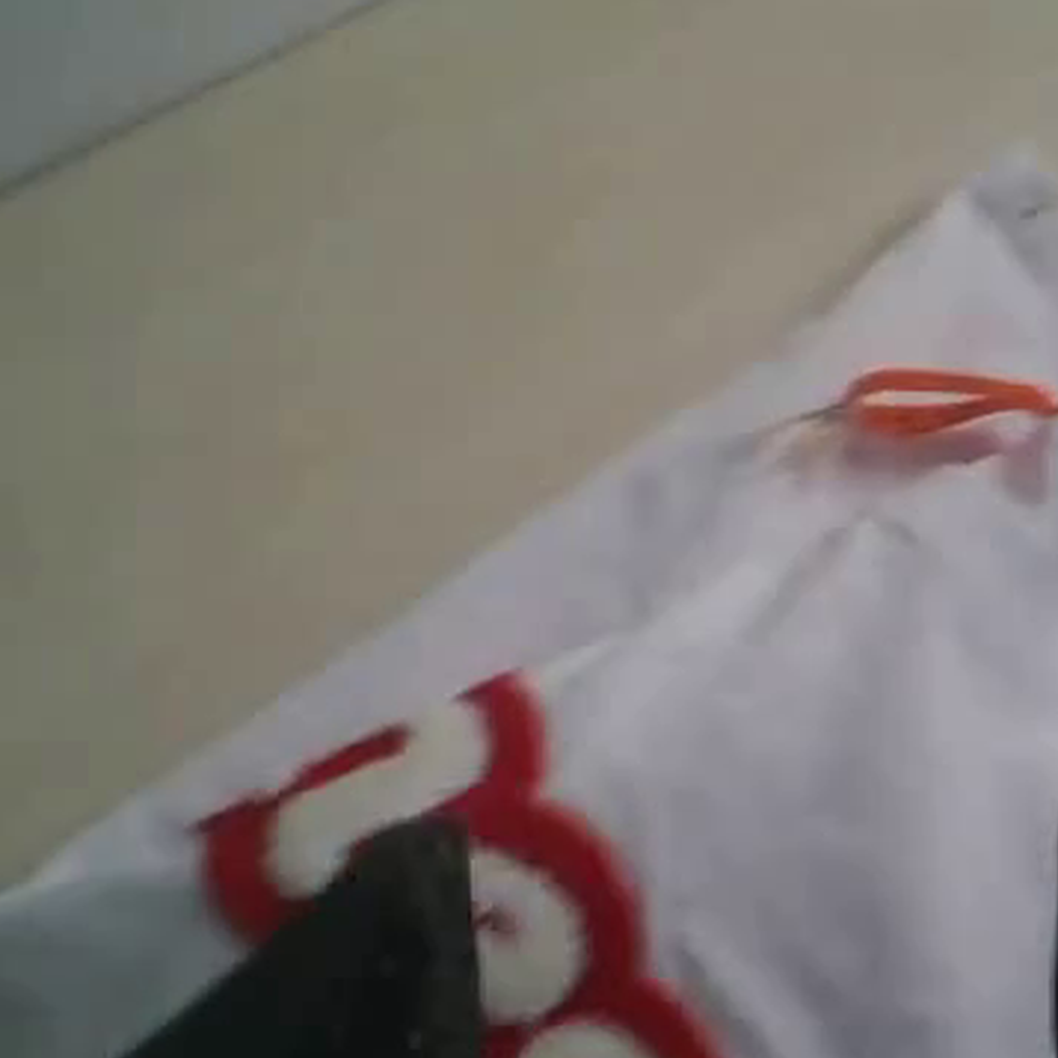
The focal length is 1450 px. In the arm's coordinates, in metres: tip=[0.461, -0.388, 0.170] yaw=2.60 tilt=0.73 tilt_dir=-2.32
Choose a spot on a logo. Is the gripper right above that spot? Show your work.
Logo: pixel (585, 1026)
Spot straight below the gripper: (589, 1010)
Offset right in the picture ≈ 0.000 m
Offset up in the picture ≈ -0.004 m
Picture right, in the arm's axes = (cos(yaw), sin(yaw)) = (cos(2.60), sin(2.60)) = (-0.857, 0.516)
Picture up, in the arm's axes = (-sin(yaw), cos(yaw)) = (-0.516, -0.857)
Move = offset right × picture right + offset up × picture up = 0.000 × (-0.857, 0.516) + (-0.004) × (-0.516, -0.857) = (0.002, 0.003) m
Goal = tip + move = (0.461, -0.388) + (0.002, 0.003) = (0.463, -0.385) m
Length of the move = √(0.002² + 0.003²) = 0.004 m
Lined up (within 0.02 m)? 0.004 < 0.02, so yes
